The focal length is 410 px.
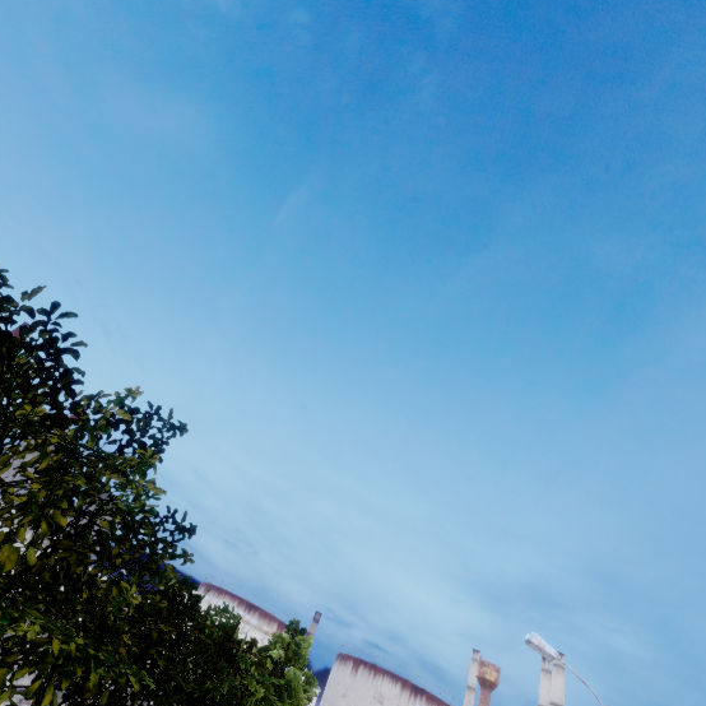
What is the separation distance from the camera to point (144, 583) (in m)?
6.63

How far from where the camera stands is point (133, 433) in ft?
19.2

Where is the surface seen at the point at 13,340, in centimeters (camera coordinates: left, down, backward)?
(302, -10, -349)

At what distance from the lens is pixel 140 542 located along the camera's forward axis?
4.19 metres

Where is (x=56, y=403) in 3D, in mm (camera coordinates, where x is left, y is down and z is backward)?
(2963, 513, -3937)

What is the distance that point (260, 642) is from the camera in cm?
5276

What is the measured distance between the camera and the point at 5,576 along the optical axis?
13.4 feet

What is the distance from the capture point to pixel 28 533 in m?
36.0

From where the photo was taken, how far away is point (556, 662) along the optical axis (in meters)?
79.1

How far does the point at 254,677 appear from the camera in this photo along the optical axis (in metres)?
11.3

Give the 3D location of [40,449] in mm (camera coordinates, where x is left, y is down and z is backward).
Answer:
(3131, 970, -3927)

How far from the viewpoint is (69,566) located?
4.09 metres
